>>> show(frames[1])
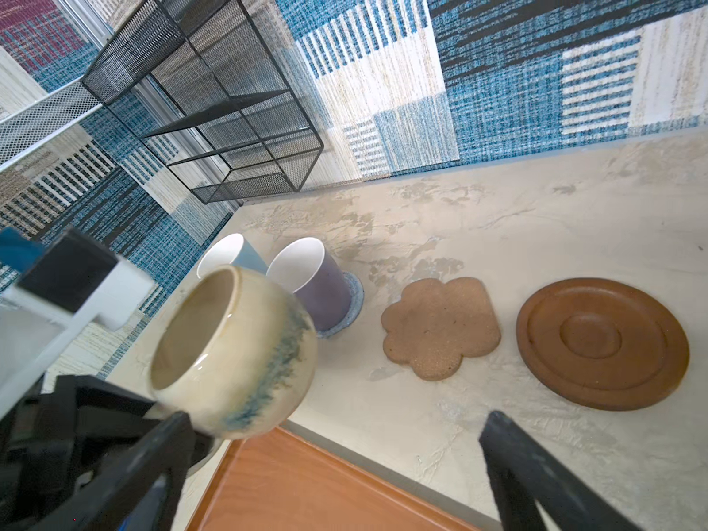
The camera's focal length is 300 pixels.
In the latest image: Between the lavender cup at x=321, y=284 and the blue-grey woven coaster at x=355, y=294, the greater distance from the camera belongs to the blue-grey woven coaster.
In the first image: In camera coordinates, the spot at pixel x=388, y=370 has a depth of 33.1 centimeters.
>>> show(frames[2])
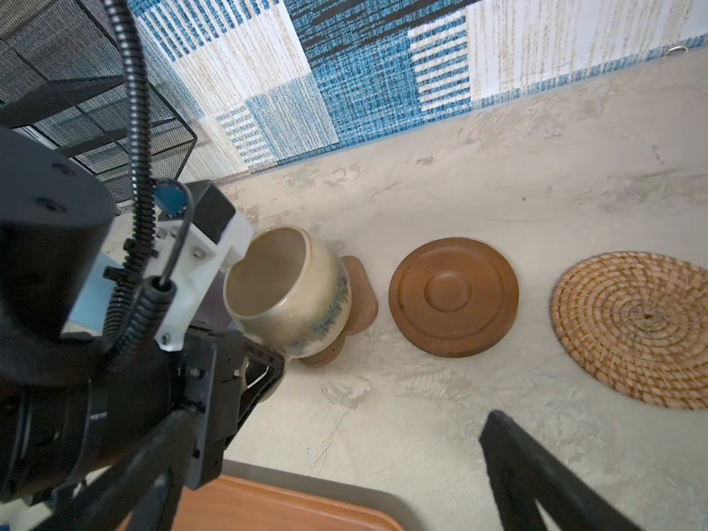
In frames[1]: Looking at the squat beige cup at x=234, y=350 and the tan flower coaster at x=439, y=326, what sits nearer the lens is the squat beige cup.
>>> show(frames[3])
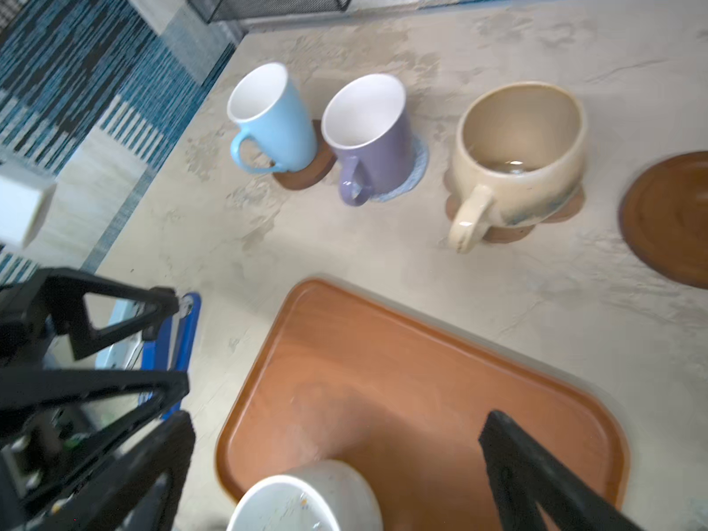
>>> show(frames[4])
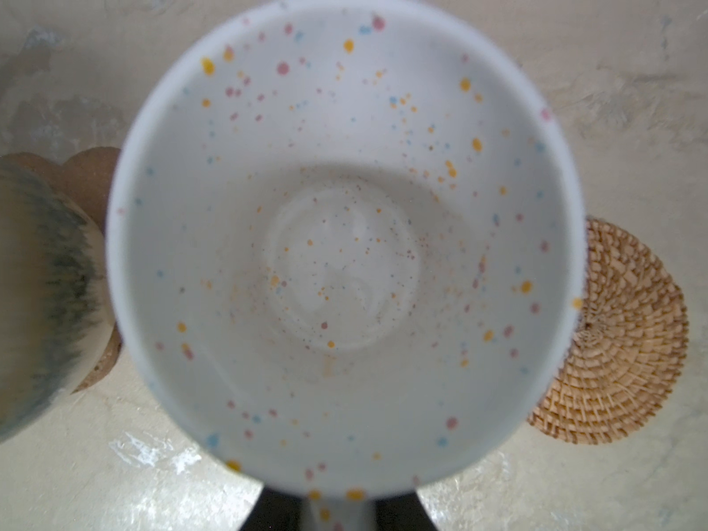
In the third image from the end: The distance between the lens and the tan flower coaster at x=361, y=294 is 30.8 centimeters.
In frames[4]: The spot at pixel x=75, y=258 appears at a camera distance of 9.9 centimeters.
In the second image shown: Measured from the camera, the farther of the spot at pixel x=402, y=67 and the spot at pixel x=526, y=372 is the spot at pixel x=402, y=67.
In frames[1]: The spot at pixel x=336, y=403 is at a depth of 33.3 centimeters.
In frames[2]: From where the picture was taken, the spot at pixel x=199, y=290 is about 16.2 centimeters away.
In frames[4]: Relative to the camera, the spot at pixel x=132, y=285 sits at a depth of 5.3 centimeters.
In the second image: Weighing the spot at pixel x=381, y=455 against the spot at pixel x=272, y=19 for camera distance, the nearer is the spot at pixel x=381, y=455.
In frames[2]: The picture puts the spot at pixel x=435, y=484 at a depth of 21.1 centimeters.
